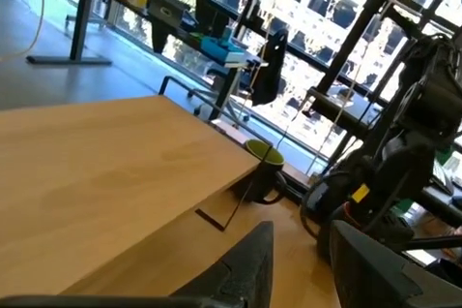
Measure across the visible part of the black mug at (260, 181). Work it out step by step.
Real size: about 11.5 cm
Edges: (255, 201), (270, 146)
Apparent size = sqrt((270 - 255)^2 + (201 - 146)^2) = 57 px
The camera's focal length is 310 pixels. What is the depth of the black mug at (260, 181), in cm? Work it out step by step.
Depth = focal length * real size / apparent size = 310 * 11.5 / 57 = 62.5 cm
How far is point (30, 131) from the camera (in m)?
0.293
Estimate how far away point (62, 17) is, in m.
3.157
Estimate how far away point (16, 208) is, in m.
0.223
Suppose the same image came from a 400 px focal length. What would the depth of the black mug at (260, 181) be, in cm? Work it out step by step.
Depth = focal length * real size / apparent size = 400 * 11.5 / 57 = 80.7 cm
